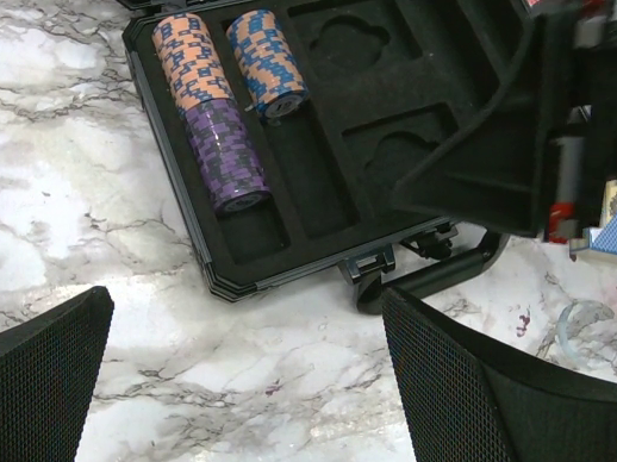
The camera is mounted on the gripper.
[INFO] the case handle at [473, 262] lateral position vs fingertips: 16.8 cm right
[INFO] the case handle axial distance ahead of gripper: 13.8 cm
